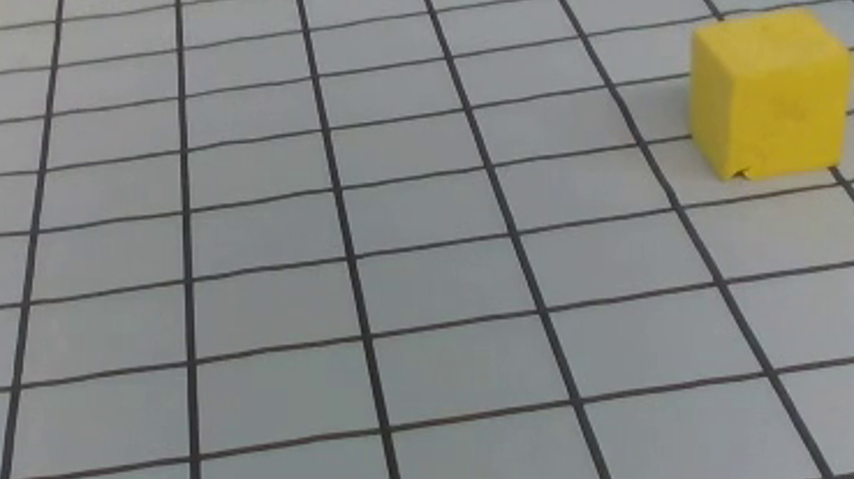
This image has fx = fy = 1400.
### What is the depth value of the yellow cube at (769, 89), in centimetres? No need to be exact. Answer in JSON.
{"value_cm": 40}

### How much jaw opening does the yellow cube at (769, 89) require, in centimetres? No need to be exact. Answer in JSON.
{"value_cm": 5}

